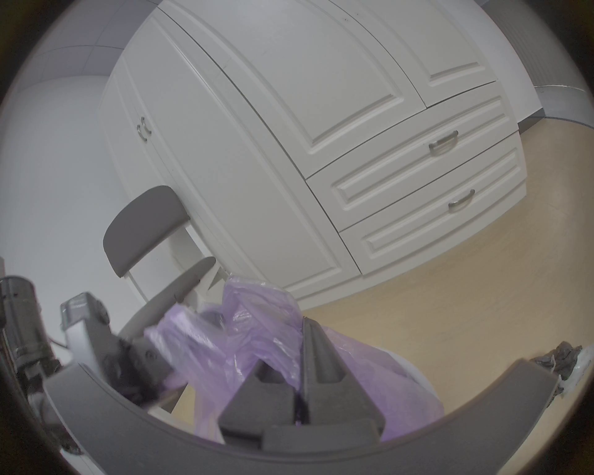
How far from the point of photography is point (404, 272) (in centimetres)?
50.0

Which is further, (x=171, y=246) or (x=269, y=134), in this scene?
(x=171, y=246)

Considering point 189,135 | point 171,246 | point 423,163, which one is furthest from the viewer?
point 171,246

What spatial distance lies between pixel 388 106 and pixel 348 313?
0.640m

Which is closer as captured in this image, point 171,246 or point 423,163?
point 423,163

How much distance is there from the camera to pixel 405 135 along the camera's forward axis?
0.321 metres

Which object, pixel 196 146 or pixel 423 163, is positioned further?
pixel 196 146

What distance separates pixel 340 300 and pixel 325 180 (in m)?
0.451

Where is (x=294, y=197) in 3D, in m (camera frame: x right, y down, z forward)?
(-0.005, -0.118, 0.456)

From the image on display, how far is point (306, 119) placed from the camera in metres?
0.357

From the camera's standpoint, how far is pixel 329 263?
53.4 centimetres

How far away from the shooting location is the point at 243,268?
62.1cm

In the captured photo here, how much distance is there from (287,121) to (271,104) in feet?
0.225

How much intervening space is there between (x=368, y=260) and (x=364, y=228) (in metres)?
0.117

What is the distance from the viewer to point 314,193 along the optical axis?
0.438 meters

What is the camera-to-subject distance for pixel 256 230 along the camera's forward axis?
53.0 cm

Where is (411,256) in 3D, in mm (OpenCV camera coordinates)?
(386, 61, 468)

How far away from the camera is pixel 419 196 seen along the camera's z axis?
0.379 metres

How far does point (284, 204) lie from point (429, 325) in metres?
0.522

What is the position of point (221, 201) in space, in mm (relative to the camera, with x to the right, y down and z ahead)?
(-253, -125, 506)

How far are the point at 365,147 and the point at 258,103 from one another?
1.023 ft

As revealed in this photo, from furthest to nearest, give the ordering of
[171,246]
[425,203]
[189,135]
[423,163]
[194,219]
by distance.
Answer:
1. [171,246]
2. [194,219]
3. [189,135]
4. [425,203]
5. [423,163]

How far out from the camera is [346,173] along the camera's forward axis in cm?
39.8
